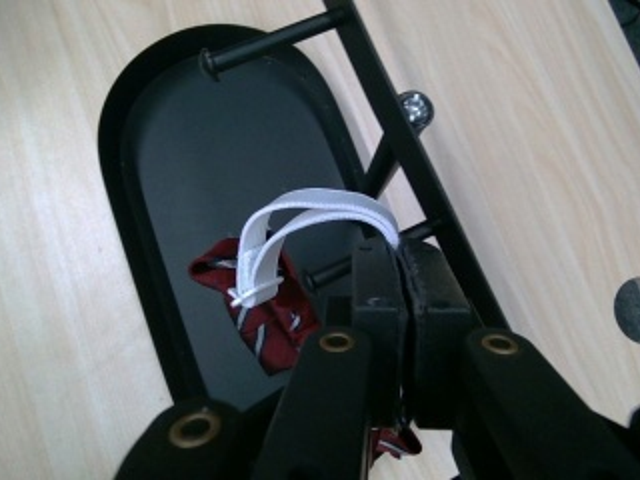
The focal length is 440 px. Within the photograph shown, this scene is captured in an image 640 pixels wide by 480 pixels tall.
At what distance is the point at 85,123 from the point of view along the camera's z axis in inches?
12.15

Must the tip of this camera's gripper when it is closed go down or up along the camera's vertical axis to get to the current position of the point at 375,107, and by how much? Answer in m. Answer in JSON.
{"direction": "up", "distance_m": 0.047}

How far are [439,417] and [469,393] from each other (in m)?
0.012

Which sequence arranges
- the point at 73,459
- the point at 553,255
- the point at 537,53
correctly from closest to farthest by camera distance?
the point at 73,459 < the point at 553,255 < the point at 537,53

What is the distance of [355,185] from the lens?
299 mm

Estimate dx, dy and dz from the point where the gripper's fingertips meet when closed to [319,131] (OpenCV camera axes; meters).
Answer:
(-0.017, -0.084, 0.197)

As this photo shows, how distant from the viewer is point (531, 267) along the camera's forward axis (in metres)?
0.305

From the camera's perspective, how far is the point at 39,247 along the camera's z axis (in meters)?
0.295

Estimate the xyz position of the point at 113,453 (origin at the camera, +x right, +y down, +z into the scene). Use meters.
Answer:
(-0.128, 0.133, 0.278)

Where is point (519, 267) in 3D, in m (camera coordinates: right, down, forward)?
(0.144, 0.020, 0.305)

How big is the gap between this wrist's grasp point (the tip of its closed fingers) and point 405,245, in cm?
0.8

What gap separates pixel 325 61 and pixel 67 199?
0.203 metres

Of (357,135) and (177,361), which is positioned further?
(357,135)

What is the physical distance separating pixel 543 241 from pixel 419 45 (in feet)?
0.572

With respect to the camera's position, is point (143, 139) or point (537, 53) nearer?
point (143, 139)

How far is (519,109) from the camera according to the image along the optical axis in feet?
1.054

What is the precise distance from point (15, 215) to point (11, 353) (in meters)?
0.089

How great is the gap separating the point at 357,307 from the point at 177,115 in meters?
0.272

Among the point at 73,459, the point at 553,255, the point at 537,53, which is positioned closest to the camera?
the point at 73,459

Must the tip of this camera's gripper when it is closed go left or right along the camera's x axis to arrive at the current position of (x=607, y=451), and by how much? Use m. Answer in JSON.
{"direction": "right", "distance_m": 0.016}

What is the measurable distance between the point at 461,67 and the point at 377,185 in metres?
0.185

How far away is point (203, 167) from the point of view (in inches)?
11.95

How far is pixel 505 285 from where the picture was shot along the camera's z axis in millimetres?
303

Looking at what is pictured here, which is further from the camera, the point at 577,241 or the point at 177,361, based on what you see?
the point at 577,241

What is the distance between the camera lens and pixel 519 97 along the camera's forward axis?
32.3 cm

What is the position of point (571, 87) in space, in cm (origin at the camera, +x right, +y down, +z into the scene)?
(19.7, -12.0, 32.6)

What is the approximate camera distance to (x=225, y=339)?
0.947ft
